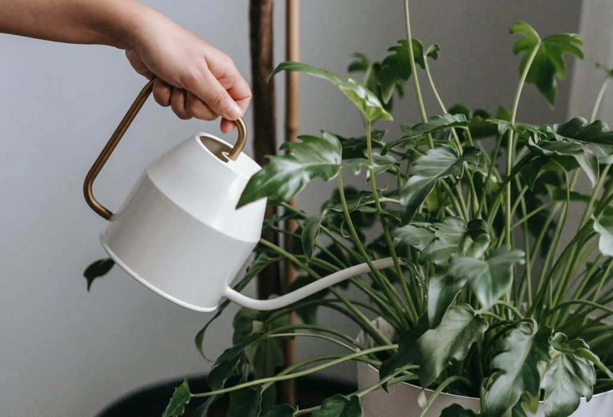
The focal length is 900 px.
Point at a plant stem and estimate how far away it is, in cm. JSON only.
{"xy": [297, 373], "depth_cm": 87.1}
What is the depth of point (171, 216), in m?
0.796
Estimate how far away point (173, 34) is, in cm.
87.5
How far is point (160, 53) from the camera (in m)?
0.873
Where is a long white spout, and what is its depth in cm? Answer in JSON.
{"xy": [306, 288], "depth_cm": 84.9}
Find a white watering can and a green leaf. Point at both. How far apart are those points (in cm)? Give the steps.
White watering can: pixel (191, 222), depth ~ 79.3 cm
Green leaf: pixel (344, 86), depth ~ 72.3 cm
Difference in the image plane ~ 17.2 cm
Depth difference = 79.3 - 72.3 = 7.0 cm
Distance = sqrt(difference in the image plane**2 + depth difference**2) = sqrt(17.2**2 + 7.0**2) = 18.6 cm
